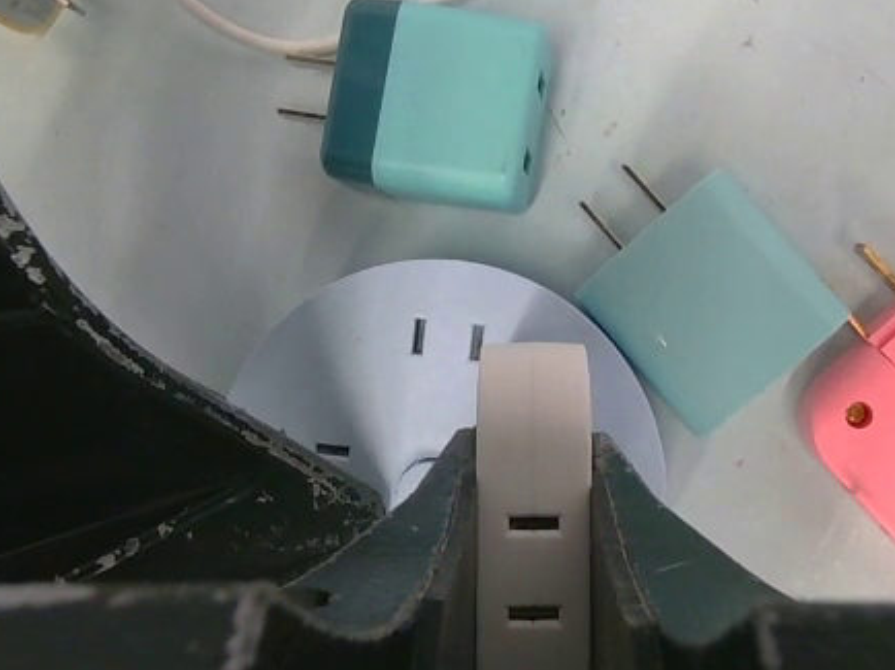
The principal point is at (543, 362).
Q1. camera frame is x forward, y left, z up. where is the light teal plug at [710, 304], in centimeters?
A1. (16.8, -3.5, 1.2)

